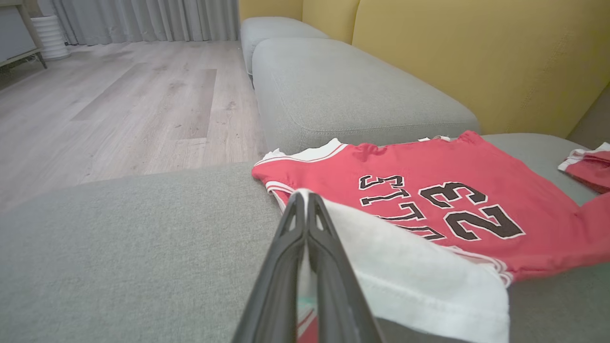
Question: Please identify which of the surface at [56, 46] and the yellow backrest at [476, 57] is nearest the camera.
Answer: yellow backrest at [476, 57]

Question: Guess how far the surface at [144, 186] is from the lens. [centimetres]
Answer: 30.5

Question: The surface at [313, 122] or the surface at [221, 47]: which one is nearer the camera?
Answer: surface at [313, 122]

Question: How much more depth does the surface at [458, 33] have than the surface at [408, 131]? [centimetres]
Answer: 15.3

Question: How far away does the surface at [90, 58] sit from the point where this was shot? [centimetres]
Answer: 213.3

